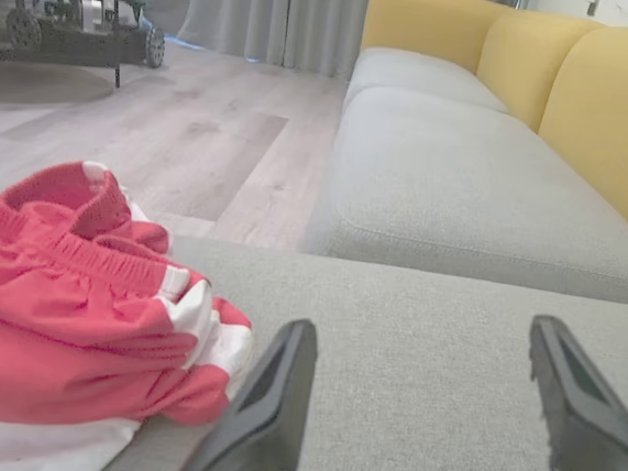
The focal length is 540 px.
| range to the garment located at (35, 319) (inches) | 10.3 |
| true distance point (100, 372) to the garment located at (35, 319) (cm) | 3.6 |
